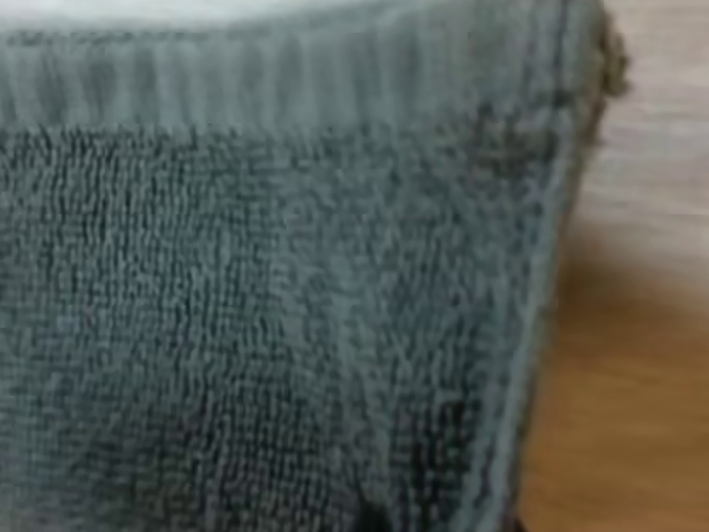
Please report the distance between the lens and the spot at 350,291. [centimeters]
14.0
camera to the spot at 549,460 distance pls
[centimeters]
16.6
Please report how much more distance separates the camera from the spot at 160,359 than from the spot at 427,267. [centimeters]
2.0
